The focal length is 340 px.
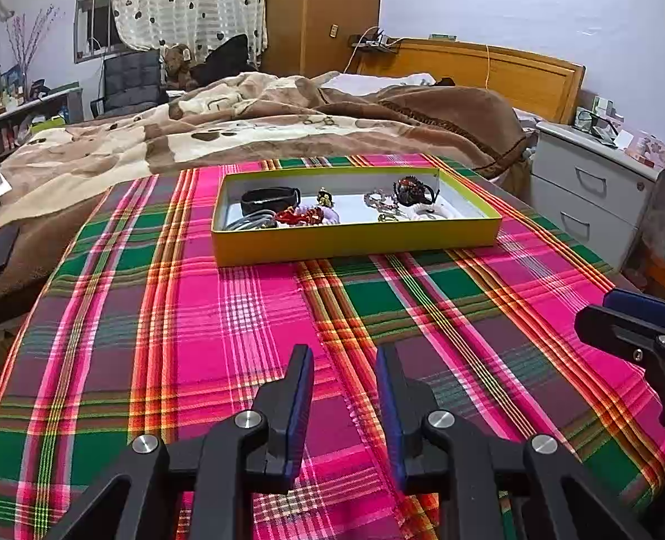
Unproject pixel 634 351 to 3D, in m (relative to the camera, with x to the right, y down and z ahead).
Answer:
(0.122, 0.034, 0.095)

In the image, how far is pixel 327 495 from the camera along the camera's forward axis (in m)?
0.136

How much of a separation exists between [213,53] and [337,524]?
9.262ft

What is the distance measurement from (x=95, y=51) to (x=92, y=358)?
280.8 centimetres

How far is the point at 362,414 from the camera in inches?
6.94

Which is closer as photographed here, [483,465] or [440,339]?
[483,465]

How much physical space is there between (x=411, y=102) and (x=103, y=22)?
243.4cm

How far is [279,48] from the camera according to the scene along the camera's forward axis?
2.058 meters

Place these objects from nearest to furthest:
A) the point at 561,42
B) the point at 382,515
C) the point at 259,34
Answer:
the point at 382,515, the point at 561,42, the point at 259,34

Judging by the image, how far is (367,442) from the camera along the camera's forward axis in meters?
0.162

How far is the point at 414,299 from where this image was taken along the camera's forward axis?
0.261m

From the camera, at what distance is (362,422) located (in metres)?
0.172

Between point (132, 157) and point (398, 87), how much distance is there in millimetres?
989

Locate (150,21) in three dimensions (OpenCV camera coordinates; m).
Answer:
(-1.382, -1.825, 1.768)

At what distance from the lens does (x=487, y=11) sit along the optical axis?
3.918 ft

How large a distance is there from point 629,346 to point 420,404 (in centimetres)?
9.8

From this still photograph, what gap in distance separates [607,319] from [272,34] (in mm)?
2739

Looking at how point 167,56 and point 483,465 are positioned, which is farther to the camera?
point 167,56

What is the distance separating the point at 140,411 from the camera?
0.163 m

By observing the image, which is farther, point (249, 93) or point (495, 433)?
point (249, 93)

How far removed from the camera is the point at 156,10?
1.740 meters

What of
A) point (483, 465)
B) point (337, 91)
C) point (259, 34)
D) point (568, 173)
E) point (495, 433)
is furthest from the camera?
point (259, 34)

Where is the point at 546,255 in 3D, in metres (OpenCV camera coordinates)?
(0.236, -0.015, 0.325)
